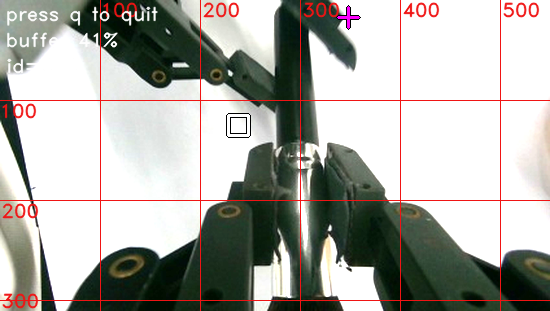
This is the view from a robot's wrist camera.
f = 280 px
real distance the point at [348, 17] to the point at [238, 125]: 9.7 cm
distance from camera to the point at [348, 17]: 17.6 cm
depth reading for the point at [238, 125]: 17.0 cm
